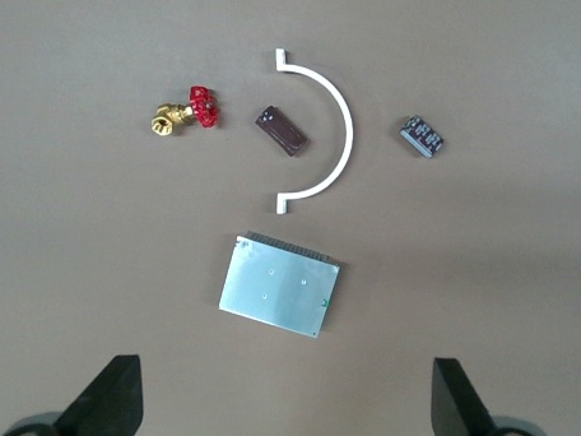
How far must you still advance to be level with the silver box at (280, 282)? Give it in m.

0.439

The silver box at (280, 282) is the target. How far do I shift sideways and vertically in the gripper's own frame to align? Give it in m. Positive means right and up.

-0.035, -0.080

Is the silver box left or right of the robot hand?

left

